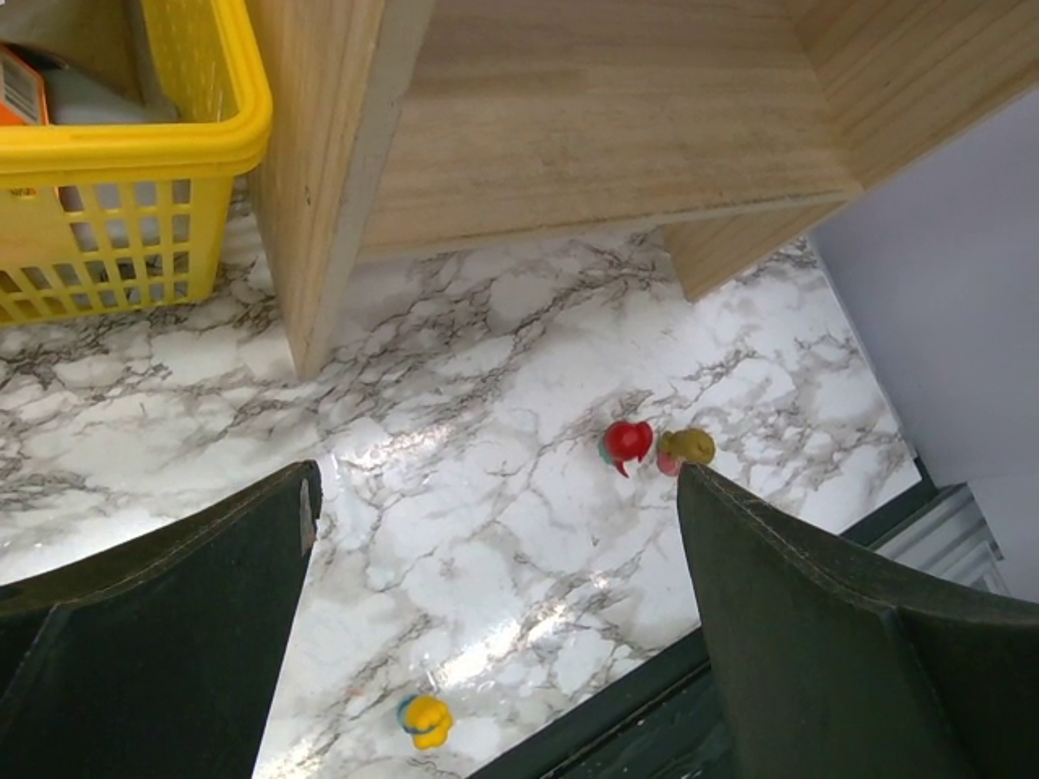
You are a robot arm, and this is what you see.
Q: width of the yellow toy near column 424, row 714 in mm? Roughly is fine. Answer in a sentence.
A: The yellow toy near column 424, row 714 is approximately 30mm in width.
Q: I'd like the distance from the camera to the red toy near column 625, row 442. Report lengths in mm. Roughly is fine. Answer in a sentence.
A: The image puts the red toy near column 625, row 442 at a depth of 526mm.
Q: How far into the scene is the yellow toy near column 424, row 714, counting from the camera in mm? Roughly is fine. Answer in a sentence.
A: Relative to the camera, the yellow toy near column 424, row 714 sits at a depth of 412mm.
